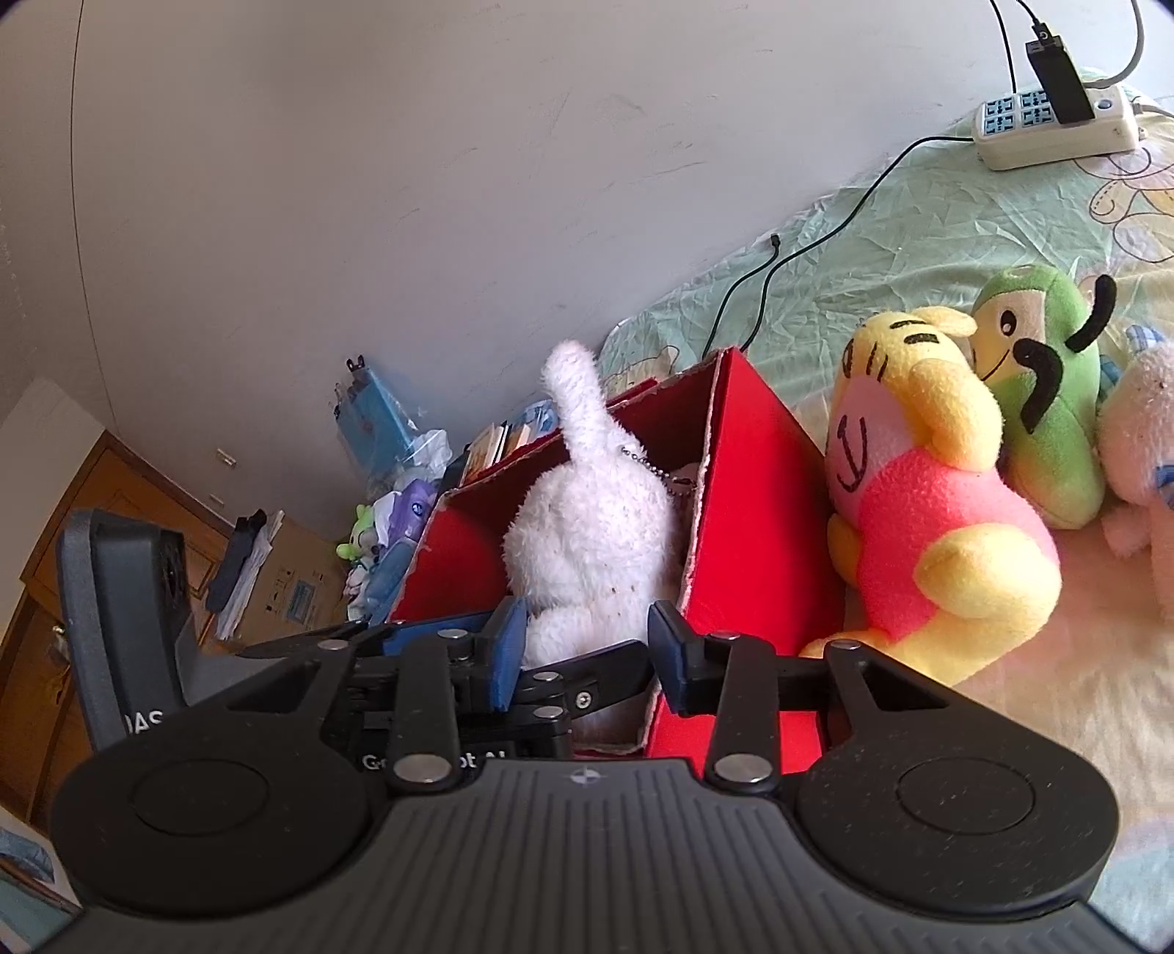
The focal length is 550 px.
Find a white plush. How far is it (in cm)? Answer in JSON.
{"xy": [588, 541], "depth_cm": 19.1}
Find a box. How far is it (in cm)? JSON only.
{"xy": [760, 574], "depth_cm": 21.4}
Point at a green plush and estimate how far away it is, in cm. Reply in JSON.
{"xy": [1037, 356], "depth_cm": 16.1}
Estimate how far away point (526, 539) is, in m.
0.21
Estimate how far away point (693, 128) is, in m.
0.51
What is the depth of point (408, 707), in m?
0.07
